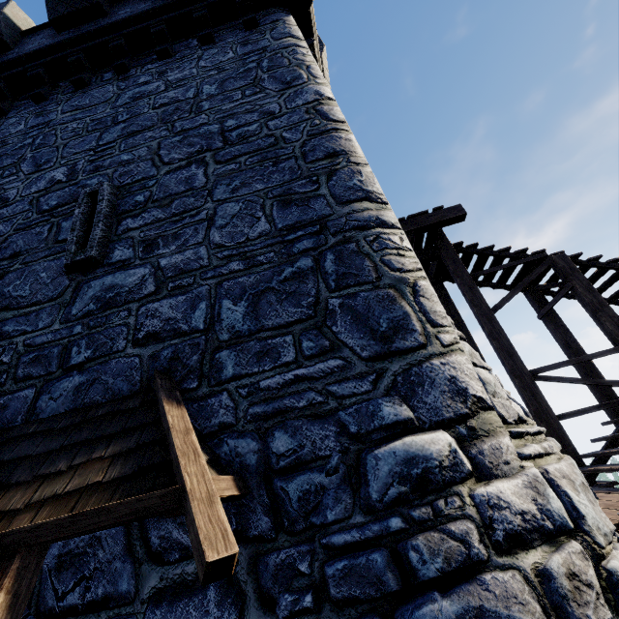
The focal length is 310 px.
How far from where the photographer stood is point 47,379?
3283 mm

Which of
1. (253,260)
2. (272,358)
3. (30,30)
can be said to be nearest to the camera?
(272,358)

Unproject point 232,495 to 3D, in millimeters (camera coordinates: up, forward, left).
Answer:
(-1270, 2111, 525)

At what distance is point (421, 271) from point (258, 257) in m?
1.77

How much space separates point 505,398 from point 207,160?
15.9 feet

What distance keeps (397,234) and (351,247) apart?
550 mm

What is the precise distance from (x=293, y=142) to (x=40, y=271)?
390cm

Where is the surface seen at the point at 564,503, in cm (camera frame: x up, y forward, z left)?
(-132, 210, -173)

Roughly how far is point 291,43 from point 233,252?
513 centimetres

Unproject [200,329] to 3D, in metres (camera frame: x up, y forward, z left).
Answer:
(-0.21, 3.22, 1.13)

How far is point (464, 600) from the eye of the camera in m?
1.74

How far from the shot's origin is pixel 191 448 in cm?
208

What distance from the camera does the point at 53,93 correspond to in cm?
712

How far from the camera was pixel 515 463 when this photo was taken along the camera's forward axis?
88.5 inches

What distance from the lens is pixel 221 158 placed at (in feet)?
15.2

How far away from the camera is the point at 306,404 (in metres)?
2.64

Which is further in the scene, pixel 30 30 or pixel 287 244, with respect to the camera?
pixel 30 30

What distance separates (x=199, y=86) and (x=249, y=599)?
24.4ft

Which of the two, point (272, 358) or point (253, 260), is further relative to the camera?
point (253, 260)

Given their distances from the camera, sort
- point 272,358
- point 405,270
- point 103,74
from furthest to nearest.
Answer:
point 103,74, point 405,270, point 272,358

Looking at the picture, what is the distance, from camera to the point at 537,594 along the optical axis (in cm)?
173

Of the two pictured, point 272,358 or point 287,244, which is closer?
point 272,358

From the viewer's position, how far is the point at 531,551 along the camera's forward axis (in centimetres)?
187
